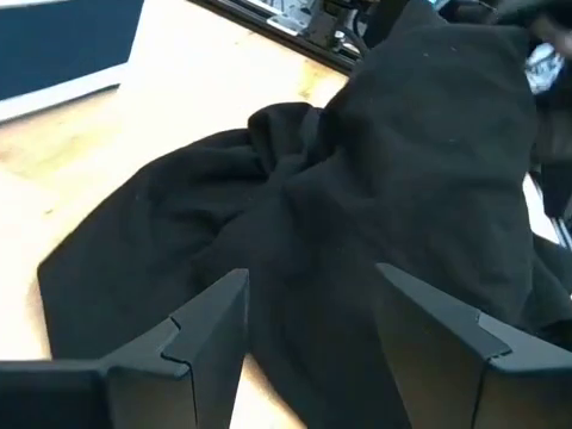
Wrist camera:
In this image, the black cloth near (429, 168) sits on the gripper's right.
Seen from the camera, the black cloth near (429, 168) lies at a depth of 199 mm.
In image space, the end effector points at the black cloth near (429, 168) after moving up.
